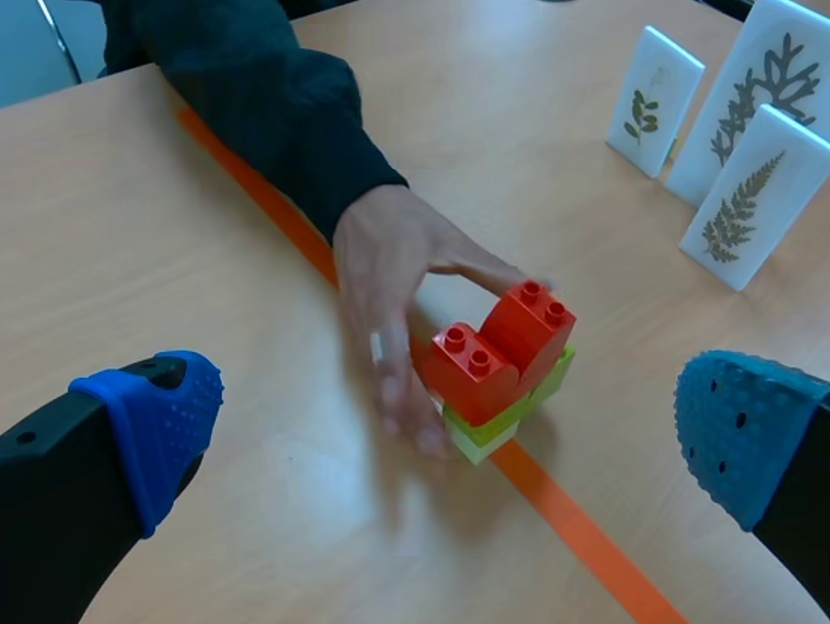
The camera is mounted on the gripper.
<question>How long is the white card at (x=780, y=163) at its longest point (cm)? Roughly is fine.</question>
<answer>11</answer>
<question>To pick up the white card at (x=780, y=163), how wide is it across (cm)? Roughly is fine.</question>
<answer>5</answer>
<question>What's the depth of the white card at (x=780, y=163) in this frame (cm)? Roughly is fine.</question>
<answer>35</answer>
